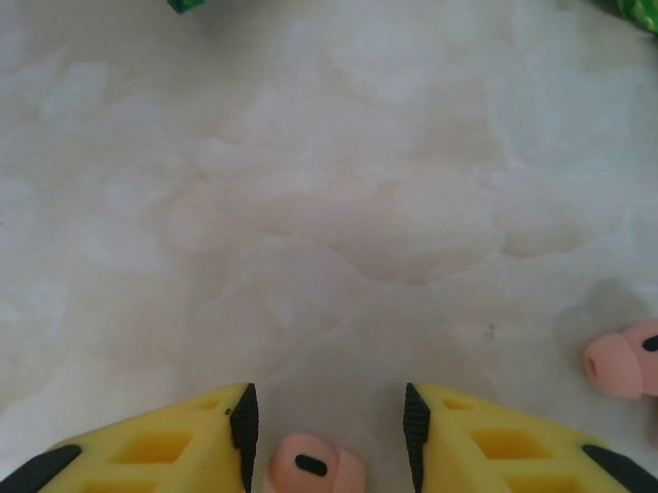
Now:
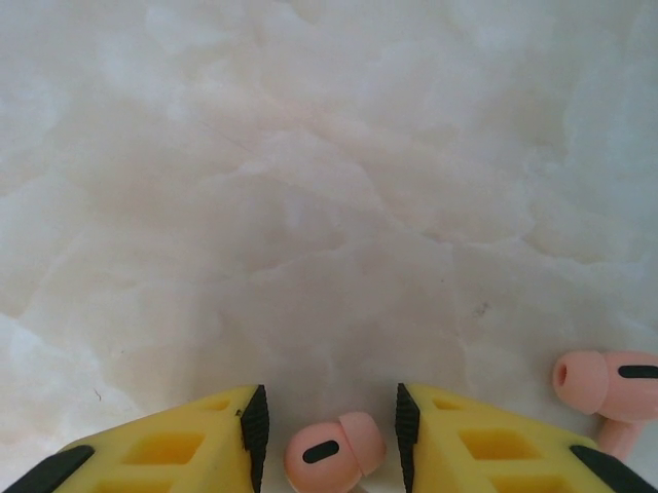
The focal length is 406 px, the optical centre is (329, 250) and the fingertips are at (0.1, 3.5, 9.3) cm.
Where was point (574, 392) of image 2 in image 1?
[609, 381]
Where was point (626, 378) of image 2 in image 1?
[652, 352]
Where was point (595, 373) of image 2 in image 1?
[621, 356]
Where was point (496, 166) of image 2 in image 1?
[446, 198]
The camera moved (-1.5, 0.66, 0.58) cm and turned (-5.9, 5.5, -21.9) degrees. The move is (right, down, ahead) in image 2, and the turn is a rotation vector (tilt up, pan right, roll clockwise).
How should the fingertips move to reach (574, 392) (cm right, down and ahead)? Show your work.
Match in image 1: (609, 381)
Lens distortion: small
Corrected for the turn = (609, 381) rotated by (5.9, -5.5, 21.9) degrees = (493, 410)
Shift in x = 493 - 574 = -81 px
Pixels from centre = 493 - 329 = 164 px
Depth = (focal length * move right - pixels from centre * move ahead) / shift = (406 * (-1.5) - 164 * 0.58) / (-81) = (-609 - 95.12) / (-81) = -704.12 / (-81) = 8.7 cm
Right of the camera = (x - centre x) * depth / focal length = (574 - 329) * 8.7 / 406 = 5.2 cm
Down from the camera = (y - centre y) * depth / focal length = (392 - 250) * 8.7 / 406 = 3.0 cm
Offset = (right, down, depth) - fingertips = (5.2, 3.0, 8.7) - (0.1, 3.5, 9.3) = (5.1, -0.5, -0.6) cm
Would the fingertips close on that exact spot? no
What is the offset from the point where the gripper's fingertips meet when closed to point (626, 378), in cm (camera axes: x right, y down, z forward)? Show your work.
Match in image 1: (652, 352)
Lens distortion: small
Corrected for the turn = (652, 352) rotated by (5.9, -5.5, 21.9) degrees = (538, 400)
Shift in x = 538 - 626 = -88 px
Pixels from centre = 538 - 329 = 209 px
Depth = (focal length * move right - pixels from centre * move ahead) / shift = (406 * (-1.5) - 209 * 0.58) / (-88) = (-609 - 121.22) / (-88) = -730.22 / (-88) = 8.3 cm
Right of the camera ~ 6.2 cm
Down from the camera ~ 2.7 cm
Offset = (right, down, depth) - fingertips = (6.2, 2.7, 8.3) - (0.1, 3.5, 9.3) = (6.1, -0.8, -1.0) cm
Would the fingertips close on that exact spot? no
